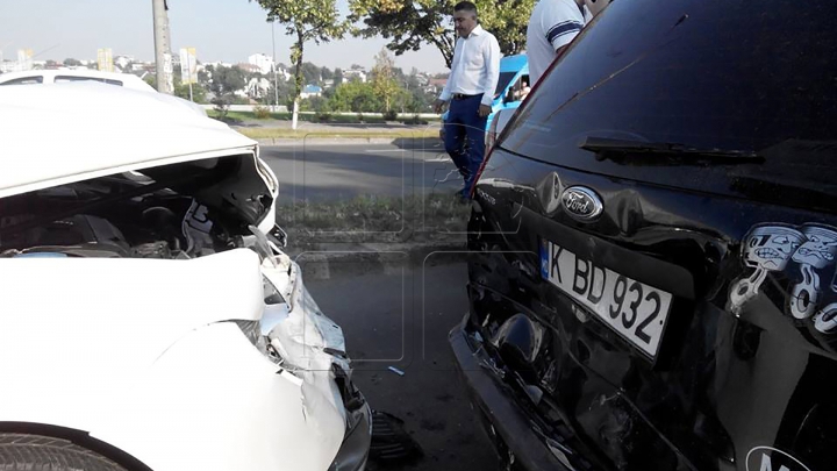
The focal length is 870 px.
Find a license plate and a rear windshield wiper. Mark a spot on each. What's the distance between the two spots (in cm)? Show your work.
License plate: at (609, 295), depth ≈ 183.2 cm
Rear windshield wiper: at (663, 150), depth ≈ 178.7 cm
Difference across the image ≈ 31.9 cm
Depth difference = 183.2 − 178.7 = 4.5 cm
Total distance = √(difference across the image² + depth difference²) = √(31.9² + 4.5²) = 32.2 cm
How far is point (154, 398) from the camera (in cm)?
178.2
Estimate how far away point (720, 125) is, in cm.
174.9
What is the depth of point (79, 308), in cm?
178.6
